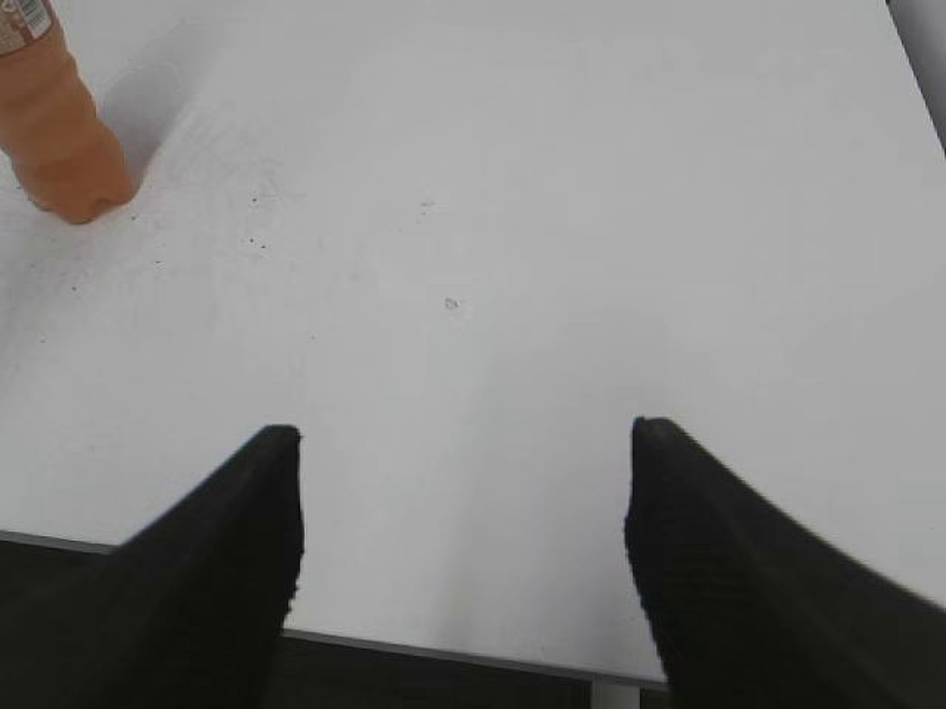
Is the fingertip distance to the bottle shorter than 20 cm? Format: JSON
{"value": false}
